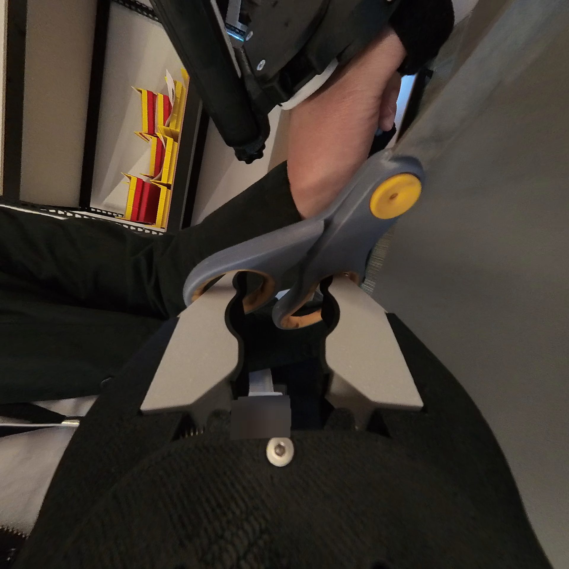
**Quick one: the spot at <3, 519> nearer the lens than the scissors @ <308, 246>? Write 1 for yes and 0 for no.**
0

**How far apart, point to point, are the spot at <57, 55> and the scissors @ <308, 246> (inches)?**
69.7 inches

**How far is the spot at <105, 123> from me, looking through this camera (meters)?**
I'd say 1.473 meters.

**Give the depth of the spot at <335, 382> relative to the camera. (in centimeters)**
The spot at <335, 382> sits about 6.9 centimeters away.

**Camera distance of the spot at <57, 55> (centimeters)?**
Maybe 109.0 centimeters.

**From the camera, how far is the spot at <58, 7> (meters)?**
1.047 meters.

